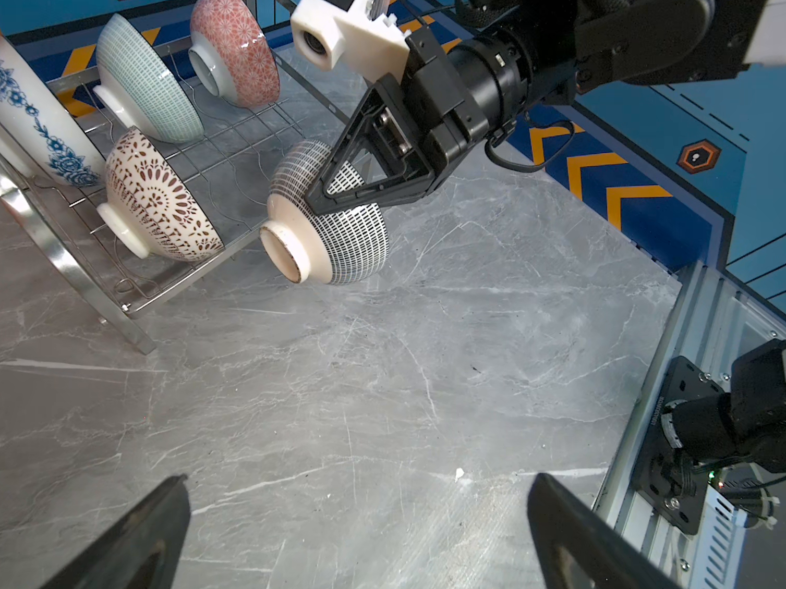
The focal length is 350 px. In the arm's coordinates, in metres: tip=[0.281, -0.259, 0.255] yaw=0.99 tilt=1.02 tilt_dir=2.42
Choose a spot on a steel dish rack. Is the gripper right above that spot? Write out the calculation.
Steel dish rack: at (96, 254)
Spot straight below the gripper: (299, 512)
Gap right in the image: about -0.225 m
Gap up in the image: about 0.214 m
Image right, in the arm's axes = (cos(yaw), sin(yaw)) = (cos(0.99), sin(0.99)) = (0.549, 0.836)
Image up, in the arm's axes = (-sin(yaw), cos(yaw)) = (-0.836, 0.549)
Move = gap right * image right + gap up * image up = -0.225 * (0.549, 0.836) + 0.214 * (-0.836, 0.549) = (-0.302, -0.071) m
New position = tip + move = (0.281, -0.259) + (-0.302, -0.071) = (-0.021, -0.330) m
Distance to move = sqrt((-0.302)^2 + (-0.071)^2) = 0.310 m
Lined up (within 0.02 m)? 0.310 >= 0.02, so no
